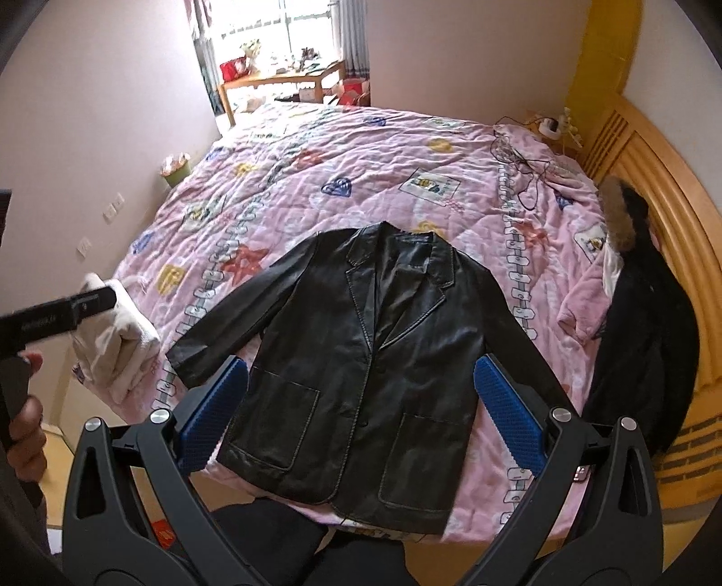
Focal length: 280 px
Q: How much deeper does pixel (477, 90) sit in the image than pixel (199, 365)? Answer in centimeters.
A: Pixel (477, 90) is farther by 91.0 centimeters.
Q: need distance pixel (491, 495) to pixel (276, 441)
Answer in centimeters.
A: Roughly 52.4 centimeters.
Q: Please verify whether the lens is less than 21 centimeters from pixel (491, 495). Return a boolean.
A: false
Q: Camera-to-pixel (276, 441) range? Answer in centimeters.
A: Approximately 54.7 centimeters.
Q: please estimate depth for pixel (311, 397)
Answer in centimeters.
A: It's 60.8 centimeters away.
Q: At what distance from the camera does pixel (578, 210) appear? Answer in centimeters.
A: Close to 82.9 centimeters.
Q: Give an estimate of the distance between pixel (311, 397) and pixel (578, 210). Answer in centimeters.
A: 116.8 centimeters or so.
